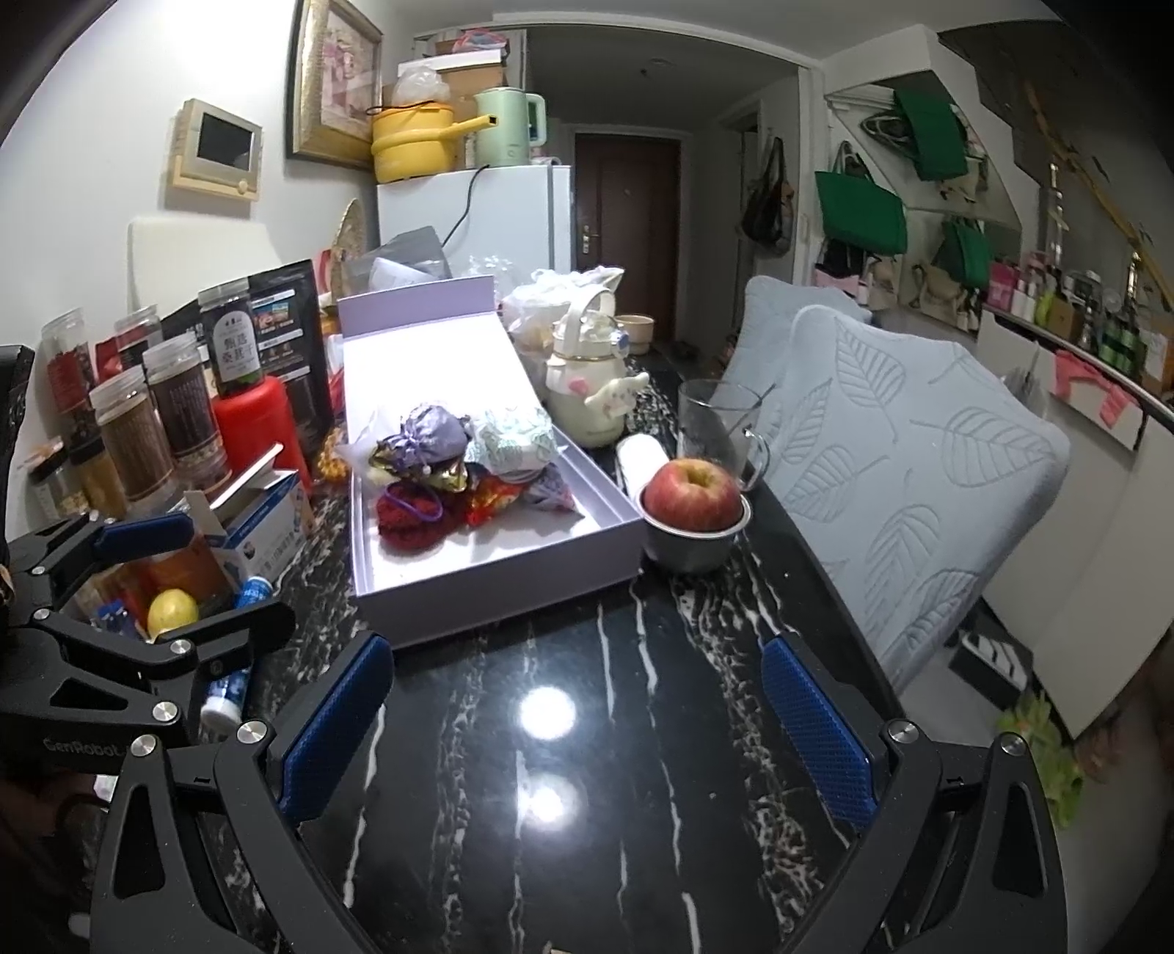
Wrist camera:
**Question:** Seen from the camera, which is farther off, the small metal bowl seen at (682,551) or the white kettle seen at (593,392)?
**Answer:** I think the white kettle.

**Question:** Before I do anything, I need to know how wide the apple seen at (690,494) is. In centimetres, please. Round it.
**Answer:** Probably around 8 centimetres.

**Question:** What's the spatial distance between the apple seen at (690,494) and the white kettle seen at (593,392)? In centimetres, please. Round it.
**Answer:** I'd say 22 centimetres.

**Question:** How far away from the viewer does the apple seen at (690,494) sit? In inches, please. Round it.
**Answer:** I'd estimate 13 inches.

